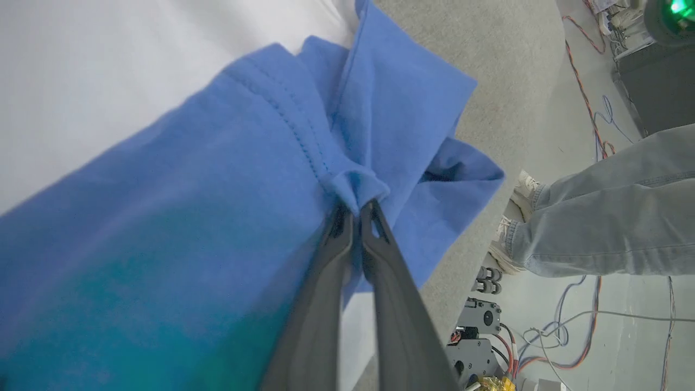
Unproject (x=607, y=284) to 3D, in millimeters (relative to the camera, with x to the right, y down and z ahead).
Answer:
(1584, 611, 1531)

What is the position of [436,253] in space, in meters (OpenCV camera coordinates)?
(0.048, 0.036, 0.140)

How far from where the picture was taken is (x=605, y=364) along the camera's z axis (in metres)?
1.425

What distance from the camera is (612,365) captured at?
1430mm

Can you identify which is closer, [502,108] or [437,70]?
[437,70]

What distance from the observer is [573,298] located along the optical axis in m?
1.346

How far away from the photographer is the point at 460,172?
15.6 centimetres

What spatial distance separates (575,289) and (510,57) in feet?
5.580

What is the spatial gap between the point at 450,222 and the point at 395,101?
0.072m

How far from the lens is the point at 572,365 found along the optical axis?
1.267 metres

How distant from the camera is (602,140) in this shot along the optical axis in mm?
1833

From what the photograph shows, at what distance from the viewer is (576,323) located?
1.329 metres

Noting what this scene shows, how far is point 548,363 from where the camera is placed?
3.877 feet

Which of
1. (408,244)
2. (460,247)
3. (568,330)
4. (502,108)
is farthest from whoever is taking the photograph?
(568,330)

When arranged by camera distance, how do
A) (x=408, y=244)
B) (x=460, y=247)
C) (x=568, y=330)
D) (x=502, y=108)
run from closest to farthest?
(x=408, y=244) < (x=460, y=247) < (x=502, y=108) < (x=568, y=330)

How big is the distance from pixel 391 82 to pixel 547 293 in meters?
1.562

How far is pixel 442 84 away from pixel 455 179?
0.179 feet

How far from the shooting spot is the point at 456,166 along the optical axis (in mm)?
156

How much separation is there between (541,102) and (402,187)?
22.6cm

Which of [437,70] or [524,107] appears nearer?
[437,70]

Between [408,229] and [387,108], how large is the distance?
6.2cm

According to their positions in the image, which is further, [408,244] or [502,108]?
[502,108]

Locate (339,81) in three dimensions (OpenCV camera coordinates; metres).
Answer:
(-0.003, -0.051, 0.134)
